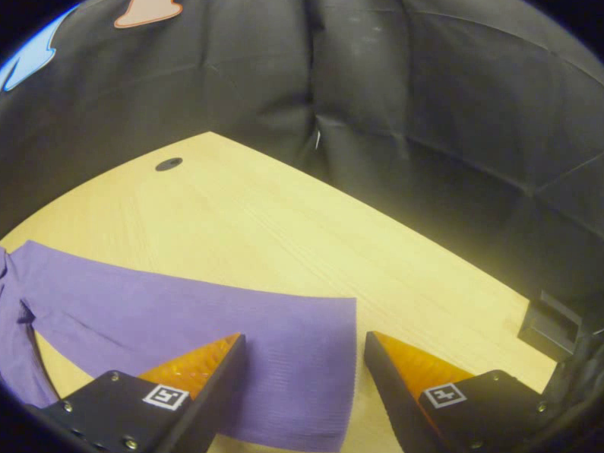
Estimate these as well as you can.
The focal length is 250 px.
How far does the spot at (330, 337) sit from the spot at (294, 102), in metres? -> About 0.581 m.
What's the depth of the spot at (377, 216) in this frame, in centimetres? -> That's 23.8 cm.
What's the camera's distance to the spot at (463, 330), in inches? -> The depth is 5.3 in.
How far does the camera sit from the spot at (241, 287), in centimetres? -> The spot at (241, 287) sits about 17.1 cm away.
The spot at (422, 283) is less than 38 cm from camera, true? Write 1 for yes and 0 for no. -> 1
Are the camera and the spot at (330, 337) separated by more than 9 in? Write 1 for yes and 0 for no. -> 0
